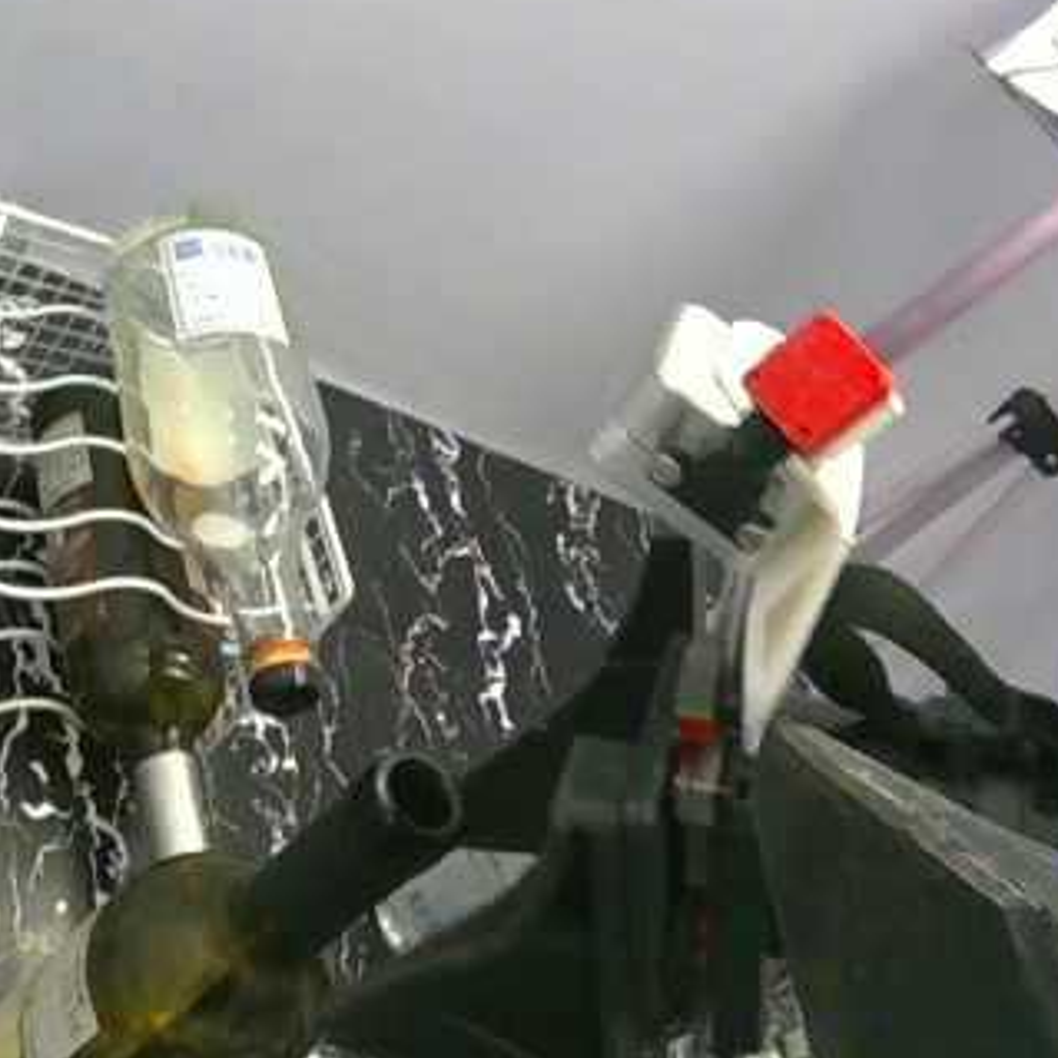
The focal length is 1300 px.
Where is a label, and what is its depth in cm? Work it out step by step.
Location: (220, 270)
Opposite edges: (174, 288), (273, 288)
Span in pixels = 273 - 174 = 99 px
Real span ≈ 4.5 cm
Depth = focal length · real span / span in pixels = 1300 · 4.5 / 99 = 59.1 cm
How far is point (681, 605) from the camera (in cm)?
30.5
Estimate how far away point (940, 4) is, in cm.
82.1
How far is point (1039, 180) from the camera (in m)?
0.943
